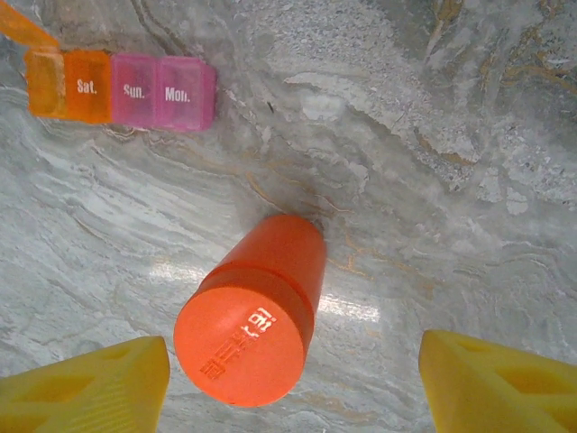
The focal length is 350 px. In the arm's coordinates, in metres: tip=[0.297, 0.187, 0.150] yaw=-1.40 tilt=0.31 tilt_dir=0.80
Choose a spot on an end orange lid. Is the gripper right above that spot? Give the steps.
End orange lid: at (18, 27)
Spot straight below the gripper: (331, 232)
Error right in the image: about -0.159 m
Error up in the image: about 0.117 m
Image right, in the arm's axes = (cos(yaw), sin(yaw)) = (cos(-1.40), sin(-1.40)) = (0.170, -0.985)
Image up, in the arm's axes = (-sin(yaw), cos(yaw)) = (0.985, 0.170)
Move = error right * image right + error up * image up = -0.159 * (0.170, -0.985) + 0.117 * (0.985, 0.170) = (0.088, 0.177) m
Goal = tip + move = (0.297, 0.187) + (0.088, 0.177) = (0.385, 0.364) m
Length of the move = sqrt(0.088^2 + 0.177^2) = 0.198 m
Lined up (within 0.02 m)? 0.198 >= 0.02, so no
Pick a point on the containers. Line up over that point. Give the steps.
Containers: at (123, 86)
Spot straight below the gripper: (331, 232)
Error right in the image: about -0.117 m
Error up in the image: about 0.089 m
Image right, in the arm's axes = (cos(yaw), sin(yaw)) = (cos(-1.40), sin(-1.40)) = (0.170, -0.985)
Image up, in the arm's axes = (-sin(yaw), cos(yaw)) = (0.985, 0.170)
Move = error right * image right + error up * image up = -0.117 * (0.170, -0.985) + 0.089 * (0.985, 0.170) = (0.068, 0.130) m
Goal = tip + move = (0.297, 0.187) + (0.068, 0.130) = (0.365, 0.317) m
Length of the move = sqrt(0.068^2 + 0.130^2) = 0.147 m
Lined up before moving (within 0.02 m)? 0.147 >= 0.02, so no
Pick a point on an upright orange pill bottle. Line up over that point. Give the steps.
Upright orange pill bottle: at (252, 311)
Spot straight below the gripper: (331, 232)
Error right in the image: about -0.019 m
Error up in the image: about -0.004 m
Image right, in the arm's axes = (cos(yaw), sin(yaw)) = (cos(-1.40), sin(-1.40)) = (0.170, -0.985)
Image up, in the arm's axes = (-sin(yaw), cos(yaw)) = (0.985, 0.170)
Move = error right * image right + error up * image up = -0.019 * (0.170, -0.985) + (-0.004) * (0.985, 0.170) = (-0.007, 0.018) m
Goal = tip + move = (0.297, 0.187) + (-0.007, 0.018) = (0.290, 0.205) m
Length of the move = sqrt((-0.007)^2 + 0.018^2) = 0.019 m
Lined up before moving (within 0.02 m)? 0.019 < 0.02, so yes
